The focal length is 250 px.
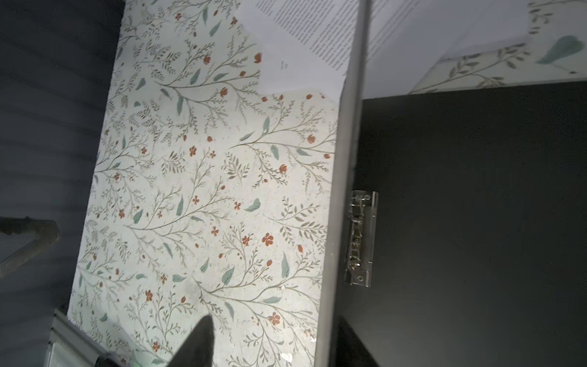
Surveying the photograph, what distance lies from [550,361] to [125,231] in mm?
590

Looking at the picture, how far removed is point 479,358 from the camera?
0.242 meters

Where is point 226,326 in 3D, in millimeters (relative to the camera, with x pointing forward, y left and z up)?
(345, 98, -193)

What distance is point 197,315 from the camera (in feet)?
1.203

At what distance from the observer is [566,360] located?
22.3 centimetres

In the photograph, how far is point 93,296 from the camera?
1.527 ft

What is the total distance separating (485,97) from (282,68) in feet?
0.788

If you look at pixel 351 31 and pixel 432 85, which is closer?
pixel 432 85

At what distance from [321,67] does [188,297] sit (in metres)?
0.376

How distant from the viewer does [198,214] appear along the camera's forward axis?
388 mm

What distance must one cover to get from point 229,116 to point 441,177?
29.7cm

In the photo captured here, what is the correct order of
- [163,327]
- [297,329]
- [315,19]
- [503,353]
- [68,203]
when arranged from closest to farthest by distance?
[503,353], [297,329], [315,19], [163,327], [68,203]

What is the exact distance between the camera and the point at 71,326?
487 millimetres

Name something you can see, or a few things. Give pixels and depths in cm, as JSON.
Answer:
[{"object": "metal clip", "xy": [360, 237], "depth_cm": 28.9}]

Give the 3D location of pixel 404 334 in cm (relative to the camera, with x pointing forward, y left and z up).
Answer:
(26.6, -11.5, -14.8)

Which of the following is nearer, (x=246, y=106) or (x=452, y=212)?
(x=452, y=212)

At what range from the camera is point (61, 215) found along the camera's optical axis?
50.7cm

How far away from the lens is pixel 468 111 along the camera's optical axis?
0.270m
